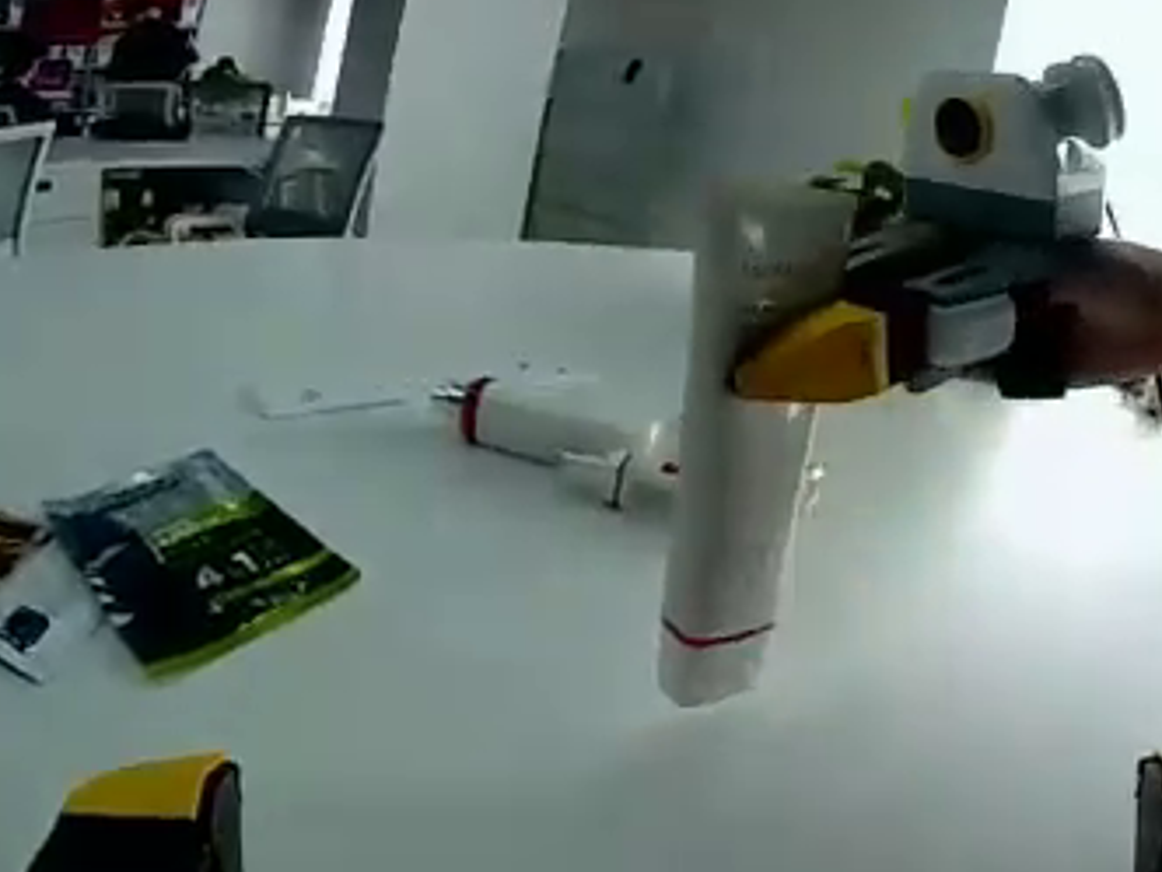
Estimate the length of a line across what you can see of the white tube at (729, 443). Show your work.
Physical size ~ 4.2 cm
Endpoints: (682, 435), (807, 457)
Size in pixels = sqrt((807 - 682)**2 + (457 - 435)**2) = 127 px
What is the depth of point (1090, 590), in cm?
46.1
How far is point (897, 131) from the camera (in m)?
2.538
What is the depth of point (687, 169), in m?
3.241
